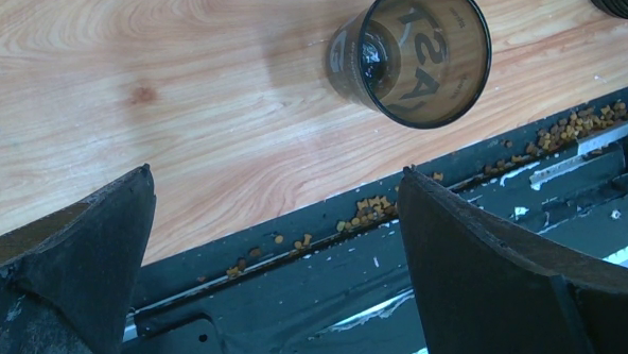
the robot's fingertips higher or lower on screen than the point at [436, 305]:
higher
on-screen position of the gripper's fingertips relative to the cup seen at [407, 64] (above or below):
below
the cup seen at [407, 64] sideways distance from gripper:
right 0.10 m
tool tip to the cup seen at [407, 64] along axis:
0.17 m
